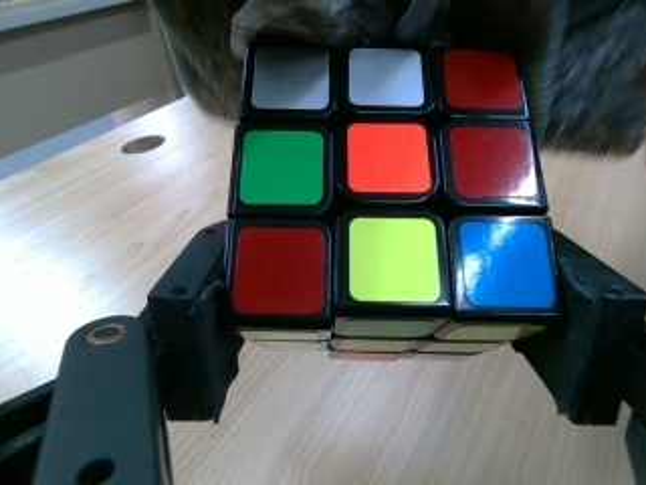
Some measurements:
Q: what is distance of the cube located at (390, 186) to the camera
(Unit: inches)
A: 3 in
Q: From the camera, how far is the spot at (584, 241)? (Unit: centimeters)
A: 28 cm
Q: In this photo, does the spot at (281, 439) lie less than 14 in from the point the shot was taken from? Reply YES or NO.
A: YES
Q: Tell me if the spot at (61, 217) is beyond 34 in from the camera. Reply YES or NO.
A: NO
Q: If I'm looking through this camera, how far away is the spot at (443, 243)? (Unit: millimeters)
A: 78 mm
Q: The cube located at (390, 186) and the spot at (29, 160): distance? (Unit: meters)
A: 1.70 m
